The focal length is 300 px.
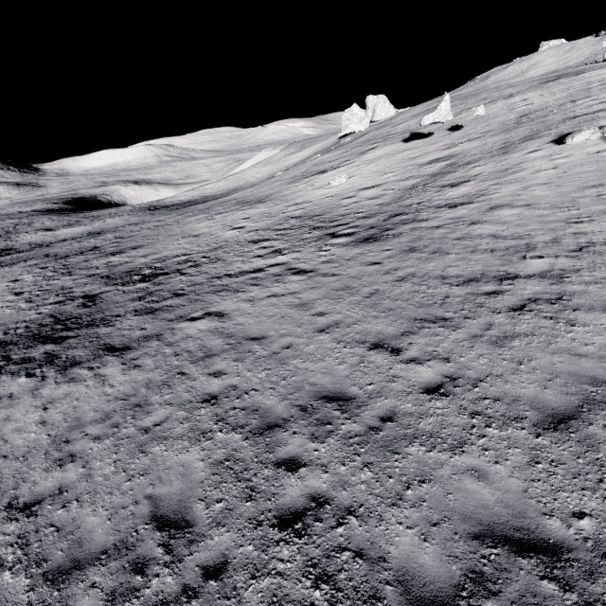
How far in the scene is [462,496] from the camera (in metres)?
4.98

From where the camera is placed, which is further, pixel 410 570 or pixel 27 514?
pixel 27 514

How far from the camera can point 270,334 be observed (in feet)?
35.1

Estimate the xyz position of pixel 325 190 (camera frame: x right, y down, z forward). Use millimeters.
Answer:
(2140, -10791, 29141)

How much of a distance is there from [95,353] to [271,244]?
11.6m

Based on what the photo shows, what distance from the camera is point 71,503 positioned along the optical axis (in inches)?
252

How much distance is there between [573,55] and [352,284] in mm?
111460

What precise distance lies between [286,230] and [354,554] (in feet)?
64.4

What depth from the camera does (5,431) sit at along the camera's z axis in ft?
29.2

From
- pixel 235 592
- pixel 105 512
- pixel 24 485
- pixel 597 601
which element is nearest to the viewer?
pixel 597 601

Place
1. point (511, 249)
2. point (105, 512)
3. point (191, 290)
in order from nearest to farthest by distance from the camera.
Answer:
point (105, 512) < point (511, 249) < point (191, 290)

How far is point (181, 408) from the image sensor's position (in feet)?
27.3

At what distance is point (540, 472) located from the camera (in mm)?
5039

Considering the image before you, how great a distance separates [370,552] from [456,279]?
29.7ft

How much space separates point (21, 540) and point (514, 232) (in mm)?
17713

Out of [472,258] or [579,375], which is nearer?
[579,375]

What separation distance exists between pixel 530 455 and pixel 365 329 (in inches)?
204

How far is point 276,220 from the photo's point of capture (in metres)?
25.3

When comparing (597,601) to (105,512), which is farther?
(105,512)

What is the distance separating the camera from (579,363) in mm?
6727

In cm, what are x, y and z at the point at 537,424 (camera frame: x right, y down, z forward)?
(444, 231, 575)

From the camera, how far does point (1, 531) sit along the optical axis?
613 centimetres

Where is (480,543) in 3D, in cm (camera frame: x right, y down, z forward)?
(258, 348, 440)
